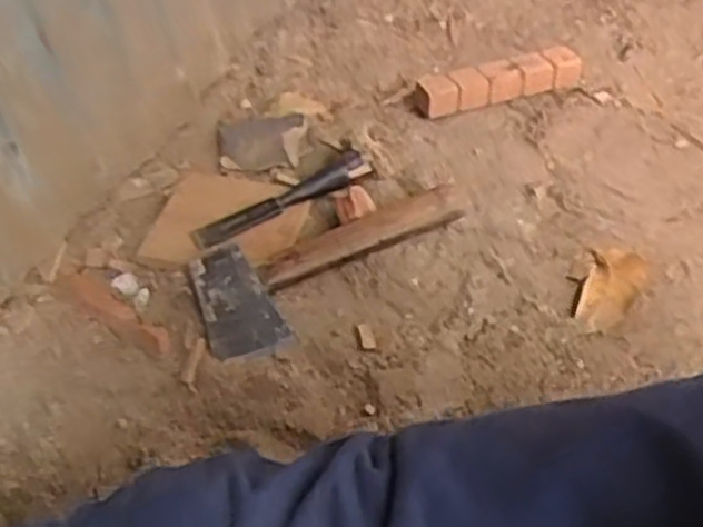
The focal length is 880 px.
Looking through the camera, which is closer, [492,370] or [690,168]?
[492,370]

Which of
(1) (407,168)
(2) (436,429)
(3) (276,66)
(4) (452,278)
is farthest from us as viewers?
(3) (276,66)

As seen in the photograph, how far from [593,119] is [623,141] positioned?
0.149 feet

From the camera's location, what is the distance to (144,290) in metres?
0.790

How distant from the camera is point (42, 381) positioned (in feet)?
2.356

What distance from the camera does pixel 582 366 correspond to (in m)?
0.708

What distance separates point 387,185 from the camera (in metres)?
0.924

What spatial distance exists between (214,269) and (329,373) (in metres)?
0.134

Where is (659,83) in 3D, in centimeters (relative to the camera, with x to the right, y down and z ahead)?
(34.4, -20.1, 100.9)

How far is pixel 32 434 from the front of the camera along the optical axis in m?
0.684

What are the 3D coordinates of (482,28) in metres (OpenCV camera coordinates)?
(0.161, -0.291, 1.103)

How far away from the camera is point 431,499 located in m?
0.337

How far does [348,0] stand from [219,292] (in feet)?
1.805

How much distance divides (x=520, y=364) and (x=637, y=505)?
1.329 ft

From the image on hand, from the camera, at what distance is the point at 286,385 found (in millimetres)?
718

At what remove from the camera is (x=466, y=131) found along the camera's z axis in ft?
3.174

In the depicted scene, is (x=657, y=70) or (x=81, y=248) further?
(x=657, y=70)

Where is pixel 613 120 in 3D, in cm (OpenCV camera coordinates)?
(28.1, -15.4, 96.5)

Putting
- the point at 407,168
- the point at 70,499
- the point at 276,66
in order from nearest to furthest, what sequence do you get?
the point at 70,499
the point at 407,168
the point at 276,66

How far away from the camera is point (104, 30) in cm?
85.0

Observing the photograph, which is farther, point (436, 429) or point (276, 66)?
point (276, 66)

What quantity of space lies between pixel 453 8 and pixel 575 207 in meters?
0.422

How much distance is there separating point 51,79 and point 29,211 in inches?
5.33
